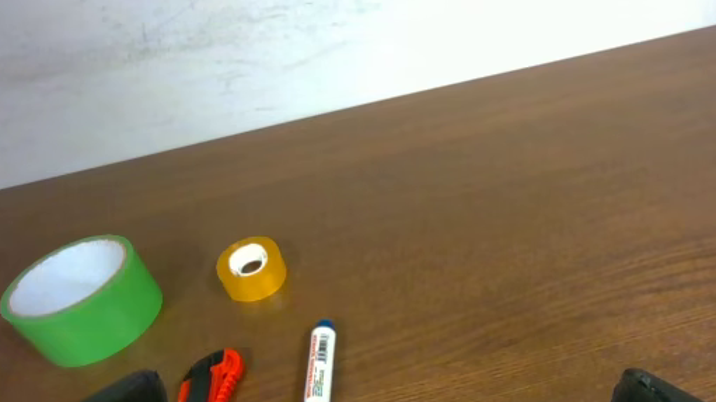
If the picture loses rows of pixels from its top, does the green tape outlast the orange cutter?
No.
If the orange cutter should be pushed toward the green tape, do the fingers go on its right or left side in the camera image?
Right.
Rotate the picture 270 degrees clockwise. Does the green tape end up above or below the orange cutter?
Below.
